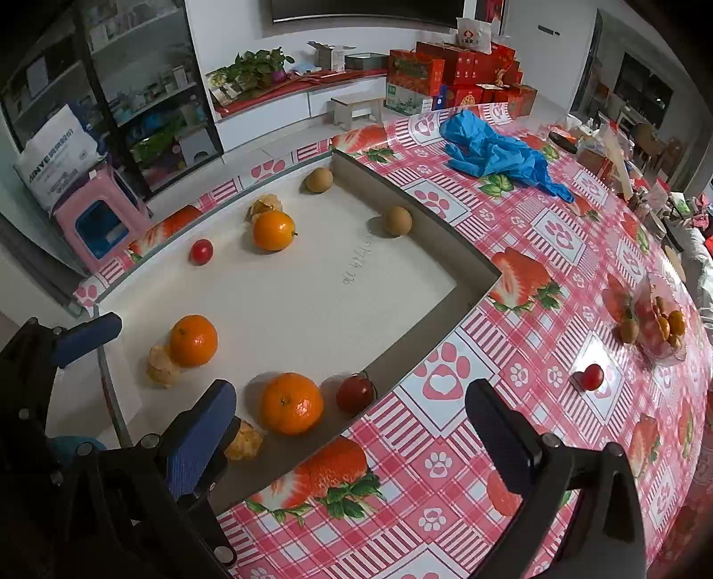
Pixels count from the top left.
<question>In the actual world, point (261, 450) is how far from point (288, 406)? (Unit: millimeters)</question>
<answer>49 millimeters</answer>
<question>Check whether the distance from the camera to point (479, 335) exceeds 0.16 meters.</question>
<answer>Yes</answer>
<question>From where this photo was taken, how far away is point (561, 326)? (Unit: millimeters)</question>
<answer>198 millimeters</answer>
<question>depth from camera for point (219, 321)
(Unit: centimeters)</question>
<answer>20.0 centimeters</answer>
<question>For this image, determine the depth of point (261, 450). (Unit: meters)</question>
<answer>0.155 meters</answer>
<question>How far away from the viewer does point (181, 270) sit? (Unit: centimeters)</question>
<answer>22.3 centimeters</answer>
